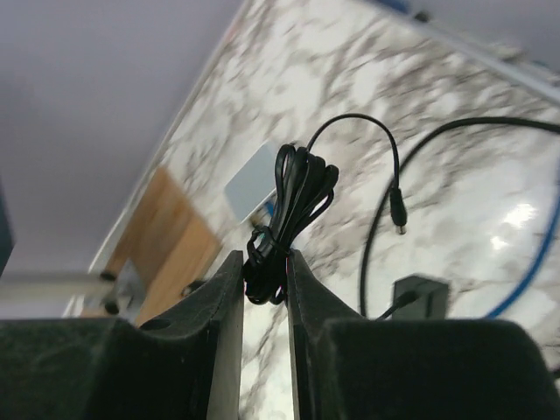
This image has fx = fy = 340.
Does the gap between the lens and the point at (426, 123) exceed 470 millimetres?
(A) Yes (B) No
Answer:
(B) No
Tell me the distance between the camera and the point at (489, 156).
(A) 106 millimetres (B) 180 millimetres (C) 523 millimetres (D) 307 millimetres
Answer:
(D) 307 millimetres
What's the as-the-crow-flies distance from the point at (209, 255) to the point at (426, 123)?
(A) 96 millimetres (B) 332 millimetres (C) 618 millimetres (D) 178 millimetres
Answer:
(B) 332 millimetres
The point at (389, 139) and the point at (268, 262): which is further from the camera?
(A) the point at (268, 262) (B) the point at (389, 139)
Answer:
(B) the point at (389, 139)
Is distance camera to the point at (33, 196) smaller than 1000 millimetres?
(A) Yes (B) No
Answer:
(A) Yes
